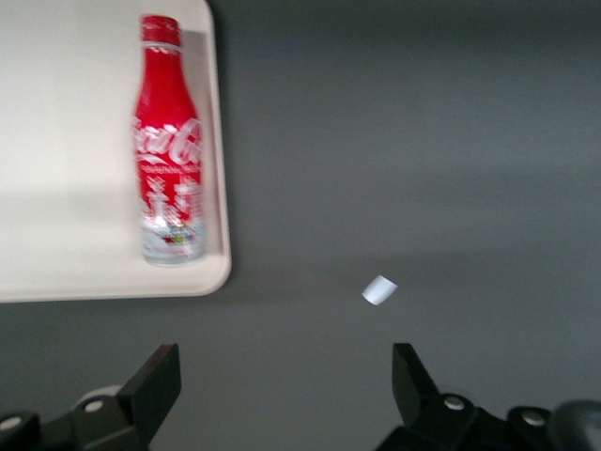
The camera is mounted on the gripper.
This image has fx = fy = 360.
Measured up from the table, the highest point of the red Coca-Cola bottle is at 4.5 cm.
